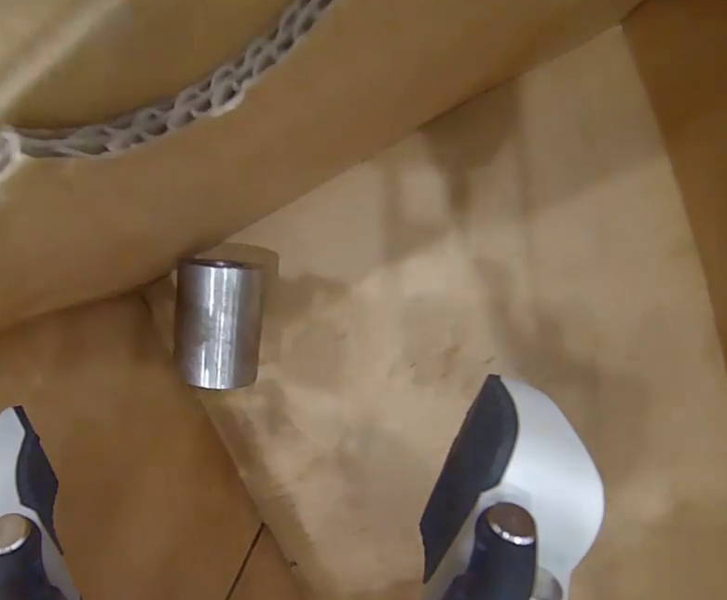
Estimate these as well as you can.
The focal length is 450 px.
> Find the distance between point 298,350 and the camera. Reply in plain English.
Relative to the camera, point 298,350 sits at a depth of 8.6 inches.
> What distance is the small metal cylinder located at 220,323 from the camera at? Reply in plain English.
The small metal cylinder located at 220,323 is at a depth of 7.3 inches.
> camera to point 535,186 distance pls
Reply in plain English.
The distance between the lens and point 535,186 is 8.1 inches.
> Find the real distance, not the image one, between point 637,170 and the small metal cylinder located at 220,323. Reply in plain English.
The estimated distance from the small metal cylinder located at 220,323 to point 637,170 is 7.1 inches.
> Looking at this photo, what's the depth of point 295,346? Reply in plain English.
The range from the camera to point 295,346 is 8.6 inches.
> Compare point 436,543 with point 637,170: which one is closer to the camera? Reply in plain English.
When point 436,543 and point 637,170 are compared by distance to the camera, the closer is point 436,543.
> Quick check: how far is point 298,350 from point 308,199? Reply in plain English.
The vector from point 298,350 to point 308,199 has a length of 2.8 inches.
